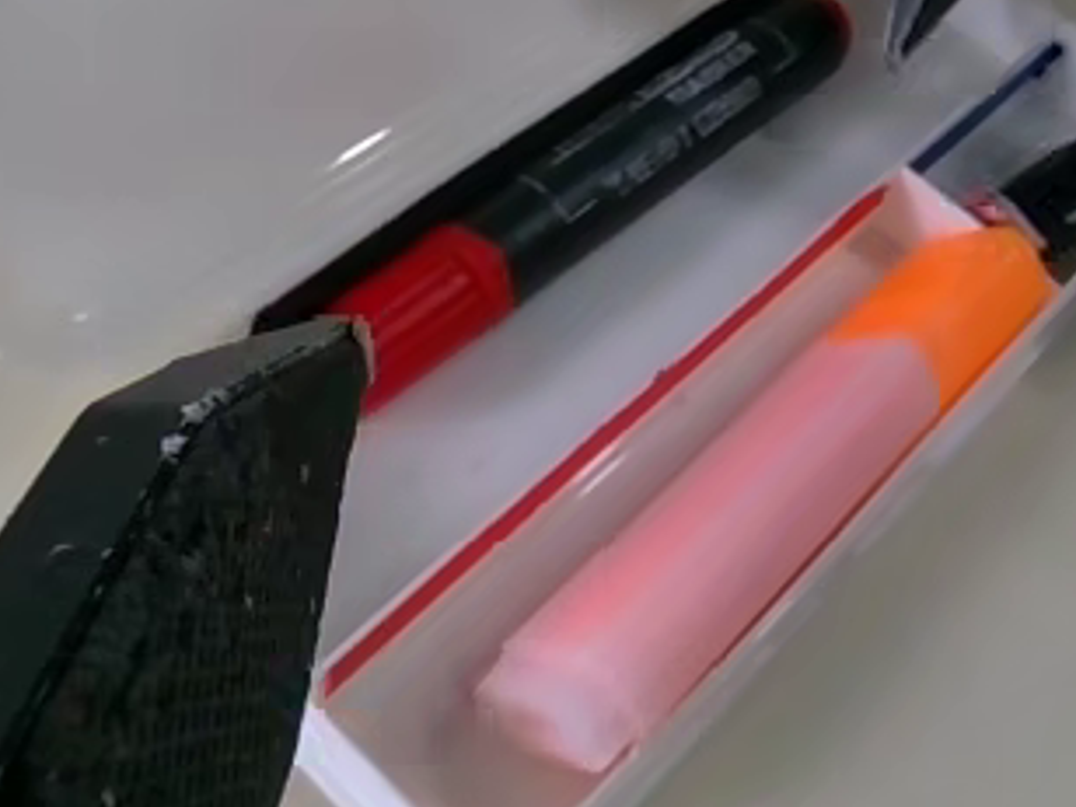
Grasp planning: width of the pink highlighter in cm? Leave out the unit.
2.1
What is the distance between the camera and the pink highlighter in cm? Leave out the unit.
17.0
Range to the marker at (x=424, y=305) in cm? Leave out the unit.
20.0
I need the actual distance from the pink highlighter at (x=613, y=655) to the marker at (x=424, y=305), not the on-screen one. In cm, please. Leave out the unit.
6.0
